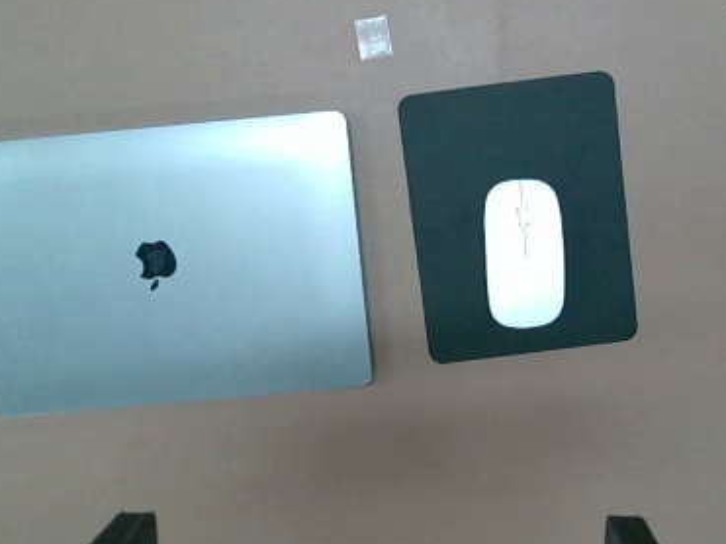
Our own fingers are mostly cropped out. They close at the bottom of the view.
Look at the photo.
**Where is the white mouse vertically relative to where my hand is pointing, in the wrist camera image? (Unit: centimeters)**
5.5 up

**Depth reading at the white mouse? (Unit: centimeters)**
57.4

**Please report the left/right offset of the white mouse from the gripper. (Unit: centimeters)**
8.0 right

